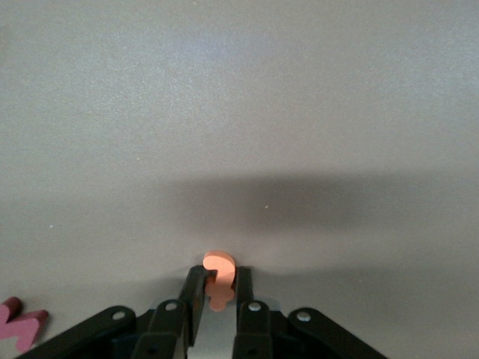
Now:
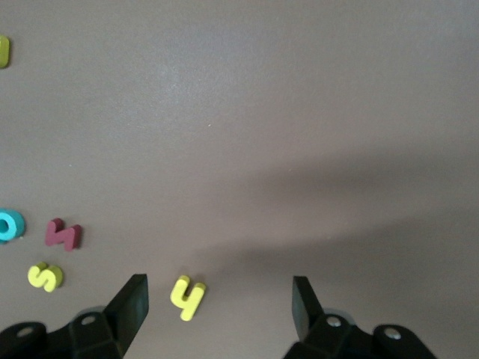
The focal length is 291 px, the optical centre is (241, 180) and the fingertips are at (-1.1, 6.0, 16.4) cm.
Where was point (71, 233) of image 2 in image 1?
[32, 326]
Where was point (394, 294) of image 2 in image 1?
out of view
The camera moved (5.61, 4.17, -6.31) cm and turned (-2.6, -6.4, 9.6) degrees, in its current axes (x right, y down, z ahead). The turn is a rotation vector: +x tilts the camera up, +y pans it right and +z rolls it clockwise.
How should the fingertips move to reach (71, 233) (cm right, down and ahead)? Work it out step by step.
Same point in image 1: (32, 326)
Lens distortion: small
With the camera's turn undone = (32, 326) rotated by (2.6, 6.4, -9.6) degrees = (105, 328)
Disparity in y = 328 − 233 = 95 px
Pixels from centre = 328 − 180 = 148 px
Depth = (focal length × move down − pixels from centre × move ahead) / disparity = (291 × 4.17 − 148 × (-6.31)) / 95 = (1213.47 − (-933.88)) / 95 = 2147.35 / 95 = 22.6 cm
Right of the camera ≈ -13.4 cm
Down from the camera ≈ 4.2 cm
Offset = (right, down, depth) − fingertips = (-13.4, 4.2, 22.6) − (-1.1, 6.0, 16.4) = (-12.3, -1.8, 6.2) cm
If I closed now, would that point be between the fingertips? no
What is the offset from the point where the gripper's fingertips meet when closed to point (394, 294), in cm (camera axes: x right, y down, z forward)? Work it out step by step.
Same point in image 1: out of view, so can't triangulate
Depth ≈ 22.6 cm
Right of the camera ≈ 12.0 cm
Down from the camera ≈ 9.0 cm
Offset = (right, down, depth) − fingertips = (12.0, 9.0, 22.6) − (-1.1, 6.0, 16.4) = (13.1, 3.0, 6.2) cm
If I closed now, would that point be between the fingertips? no
